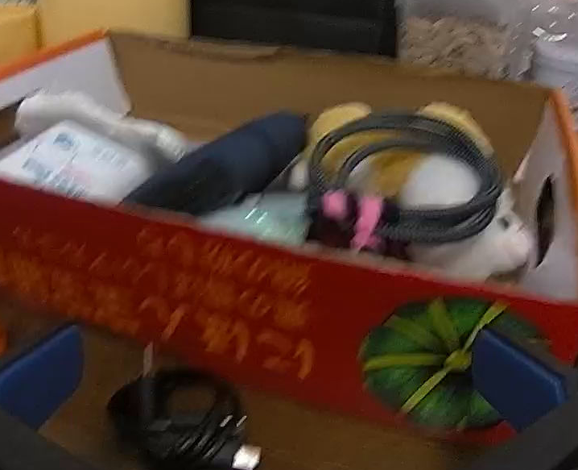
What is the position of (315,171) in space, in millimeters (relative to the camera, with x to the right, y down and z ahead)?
(12, -28, 260)

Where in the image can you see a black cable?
(191, 430)

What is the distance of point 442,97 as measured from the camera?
0.363 m

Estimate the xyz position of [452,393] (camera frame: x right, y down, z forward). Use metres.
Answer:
(0.053, 0.052, 0.186)

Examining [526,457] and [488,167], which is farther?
[488,167]

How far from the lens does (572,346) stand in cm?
16.2

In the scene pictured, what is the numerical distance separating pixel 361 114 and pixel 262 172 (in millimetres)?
97

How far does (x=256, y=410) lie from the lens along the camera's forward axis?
0.695 ft

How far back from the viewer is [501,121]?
1.171 feet

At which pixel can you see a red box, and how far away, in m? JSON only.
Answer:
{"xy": [247, 289], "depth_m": 0.192}

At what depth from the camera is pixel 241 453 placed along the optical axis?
0.180 meters

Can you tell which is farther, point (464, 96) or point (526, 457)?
point (464, 96)

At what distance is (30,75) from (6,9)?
217mm

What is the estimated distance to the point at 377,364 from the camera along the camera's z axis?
190 mm

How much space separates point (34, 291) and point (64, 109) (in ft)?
0.330

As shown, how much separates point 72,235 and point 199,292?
0.053 m

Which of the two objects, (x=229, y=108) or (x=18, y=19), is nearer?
(x=229, y=108)

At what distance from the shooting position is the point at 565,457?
66mm

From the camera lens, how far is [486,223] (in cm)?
24.5
